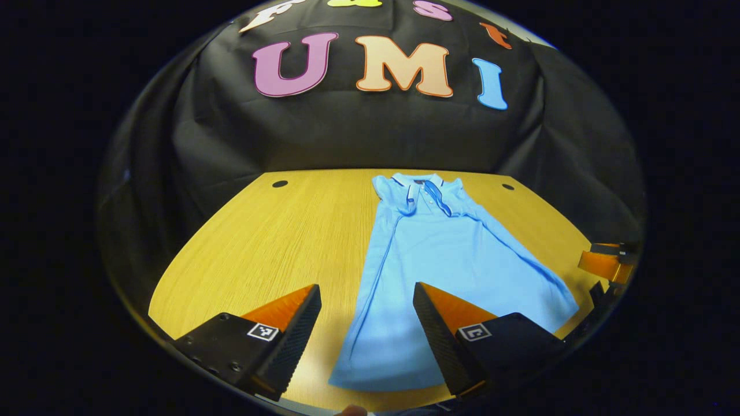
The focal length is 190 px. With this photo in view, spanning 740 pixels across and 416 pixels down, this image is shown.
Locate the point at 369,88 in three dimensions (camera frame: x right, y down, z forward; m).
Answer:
(0.000, -0.433, 0.454)

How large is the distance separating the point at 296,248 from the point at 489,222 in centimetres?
39.8

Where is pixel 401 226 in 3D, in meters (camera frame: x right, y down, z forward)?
(0.061, 0.033, 0.349)

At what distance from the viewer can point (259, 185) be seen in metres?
0.54

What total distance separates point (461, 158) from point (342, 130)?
1.502 feet

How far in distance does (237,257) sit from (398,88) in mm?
664

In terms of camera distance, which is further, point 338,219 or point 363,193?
point 363,193

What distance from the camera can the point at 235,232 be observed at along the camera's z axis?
12.97 inches

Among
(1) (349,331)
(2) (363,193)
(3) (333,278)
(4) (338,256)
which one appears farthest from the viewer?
(2) (363,193)

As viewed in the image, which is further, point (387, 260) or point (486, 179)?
point (486, 179)

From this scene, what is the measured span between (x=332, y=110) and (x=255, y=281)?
0.56 metres

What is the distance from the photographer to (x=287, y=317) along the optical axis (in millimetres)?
85

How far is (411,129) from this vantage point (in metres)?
0.56

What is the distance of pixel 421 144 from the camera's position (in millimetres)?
595

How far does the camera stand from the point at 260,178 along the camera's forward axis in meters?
0.60

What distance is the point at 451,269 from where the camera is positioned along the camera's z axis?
0.26 meters

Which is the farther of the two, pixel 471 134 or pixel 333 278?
pixel 471 134

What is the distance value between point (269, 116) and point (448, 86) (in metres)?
0.62

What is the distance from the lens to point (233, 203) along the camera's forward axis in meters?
0.44

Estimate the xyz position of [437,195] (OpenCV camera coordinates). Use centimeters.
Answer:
(16.7, -4.6, 42.9)

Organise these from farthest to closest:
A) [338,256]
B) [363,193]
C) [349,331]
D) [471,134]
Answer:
[471,134] → [363,193] → [338,256] → [349,331]

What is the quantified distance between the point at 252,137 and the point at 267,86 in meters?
0.22

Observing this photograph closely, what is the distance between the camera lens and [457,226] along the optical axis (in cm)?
34.6
